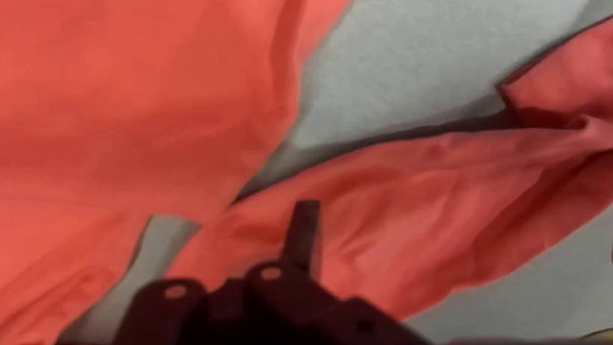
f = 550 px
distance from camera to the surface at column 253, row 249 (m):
0.256
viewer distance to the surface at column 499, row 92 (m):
0.237
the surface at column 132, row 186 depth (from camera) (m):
0.223
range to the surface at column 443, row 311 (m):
0.308
